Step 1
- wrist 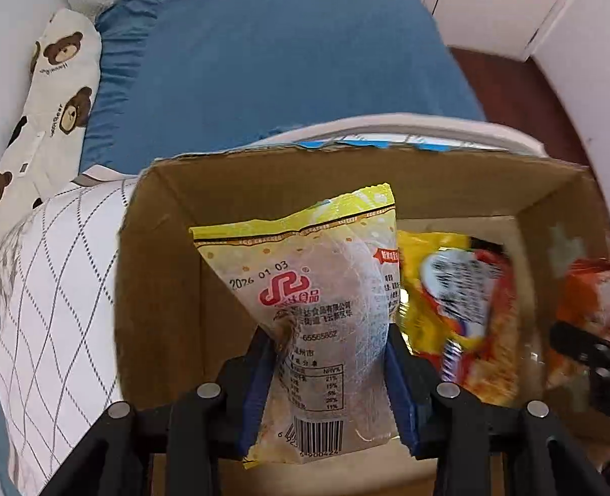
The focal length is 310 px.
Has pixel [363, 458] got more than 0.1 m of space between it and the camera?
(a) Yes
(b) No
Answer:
(a)
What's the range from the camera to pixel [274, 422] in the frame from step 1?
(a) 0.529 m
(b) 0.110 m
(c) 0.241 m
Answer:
(b)
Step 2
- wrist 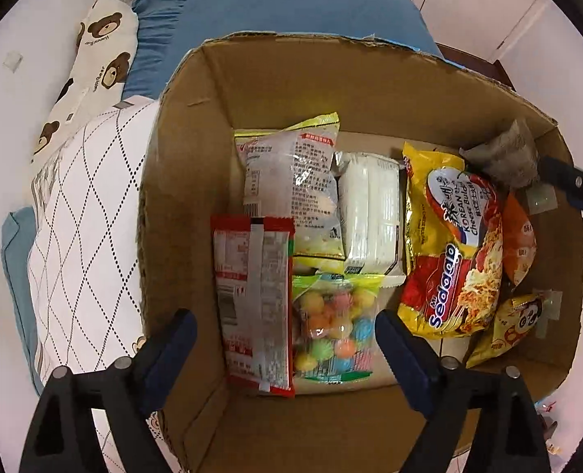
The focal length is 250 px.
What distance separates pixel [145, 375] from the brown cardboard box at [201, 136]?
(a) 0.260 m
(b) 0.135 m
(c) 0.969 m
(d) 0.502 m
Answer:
(b)
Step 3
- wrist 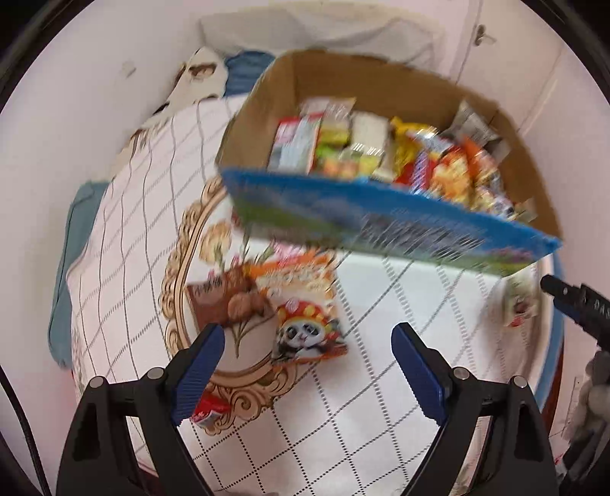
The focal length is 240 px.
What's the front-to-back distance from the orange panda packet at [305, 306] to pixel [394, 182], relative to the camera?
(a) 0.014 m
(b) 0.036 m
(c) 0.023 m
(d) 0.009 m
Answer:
(b)
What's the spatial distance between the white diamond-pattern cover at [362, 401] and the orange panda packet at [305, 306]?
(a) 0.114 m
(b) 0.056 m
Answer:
(a)
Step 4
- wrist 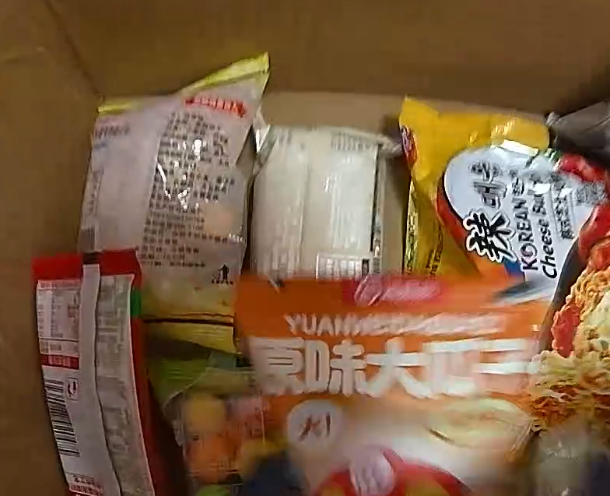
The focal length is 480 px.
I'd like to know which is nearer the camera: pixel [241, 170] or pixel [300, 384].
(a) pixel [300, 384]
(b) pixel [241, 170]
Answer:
(a)
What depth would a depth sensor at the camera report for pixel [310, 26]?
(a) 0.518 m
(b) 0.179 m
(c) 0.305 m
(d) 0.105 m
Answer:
(b)
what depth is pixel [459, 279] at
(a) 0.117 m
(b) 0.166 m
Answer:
(b)
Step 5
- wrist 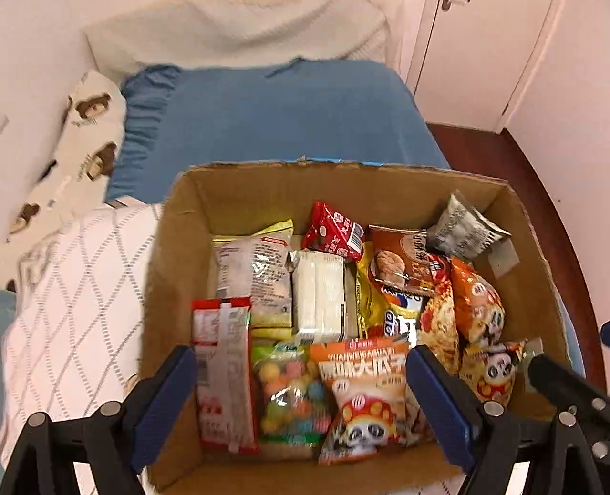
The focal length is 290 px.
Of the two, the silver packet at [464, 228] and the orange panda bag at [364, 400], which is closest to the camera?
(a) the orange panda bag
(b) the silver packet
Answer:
(a)
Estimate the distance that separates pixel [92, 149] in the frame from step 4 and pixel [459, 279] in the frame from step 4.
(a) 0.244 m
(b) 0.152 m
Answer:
(b)
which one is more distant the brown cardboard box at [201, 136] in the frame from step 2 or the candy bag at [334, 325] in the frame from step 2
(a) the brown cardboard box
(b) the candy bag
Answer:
(b)
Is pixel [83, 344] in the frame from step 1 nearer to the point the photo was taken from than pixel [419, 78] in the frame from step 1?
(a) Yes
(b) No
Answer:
(a)
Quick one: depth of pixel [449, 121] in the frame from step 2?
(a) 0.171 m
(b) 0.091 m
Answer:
(a)
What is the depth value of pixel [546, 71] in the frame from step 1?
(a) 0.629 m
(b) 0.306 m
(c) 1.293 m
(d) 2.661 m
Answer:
(c)
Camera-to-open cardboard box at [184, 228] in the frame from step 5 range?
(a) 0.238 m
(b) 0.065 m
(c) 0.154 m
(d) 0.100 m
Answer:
(a)
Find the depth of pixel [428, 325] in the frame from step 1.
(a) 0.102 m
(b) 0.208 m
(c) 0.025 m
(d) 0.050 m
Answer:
(b)
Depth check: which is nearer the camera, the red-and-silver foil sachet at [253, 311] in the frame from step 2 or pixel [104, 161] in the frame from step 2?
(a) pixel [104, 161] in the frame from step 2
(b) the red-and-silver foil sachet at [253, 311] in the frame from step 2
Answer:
(b)
